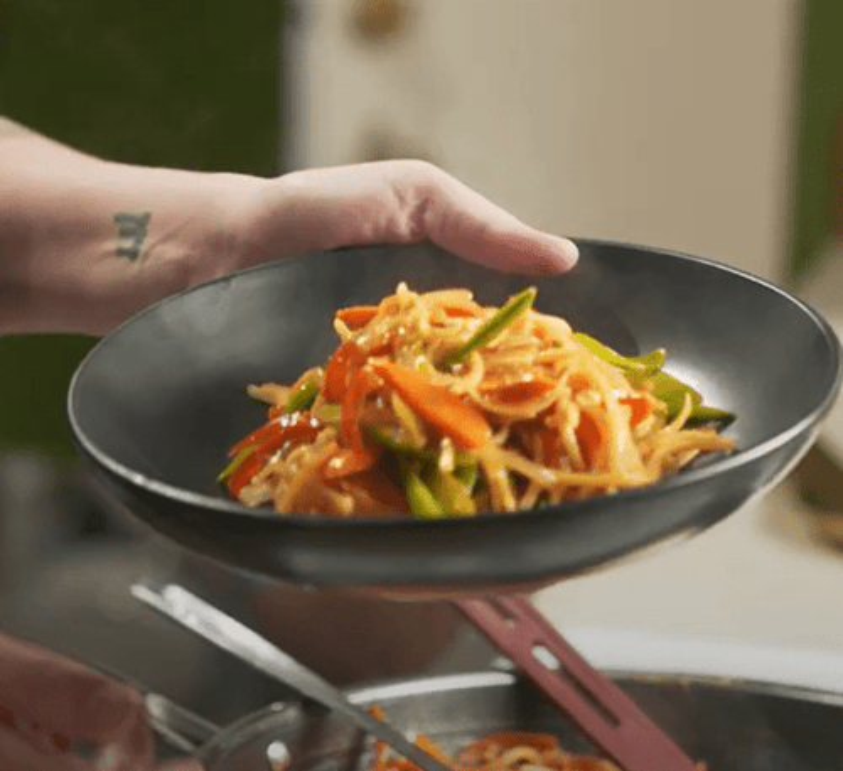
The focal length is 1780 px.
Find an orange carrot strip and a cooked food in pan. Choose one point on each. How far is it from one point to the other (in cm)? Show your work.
Orange carrot strip: at (437, 405), depth ~ 53.8 cm
Cooked food in pan: at (467, 415), depth ~ 54.2 cm
Offset across the image ~ 1.0 cm
Depth offset = 54.2 - 53.8 = 0.4 cm
Total distance = sqrt(offset across the image**2 + depth offset**2) = sqrt(1.0**2 + 0.4**2) = 1.1 cm
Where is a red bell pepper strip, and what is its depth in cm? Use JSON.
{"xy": [351, 429], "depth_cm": 54.3}
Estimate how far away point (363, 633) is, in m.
0.805
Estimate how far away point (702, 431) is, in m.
0.565
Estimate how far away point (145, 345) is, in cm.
59.4
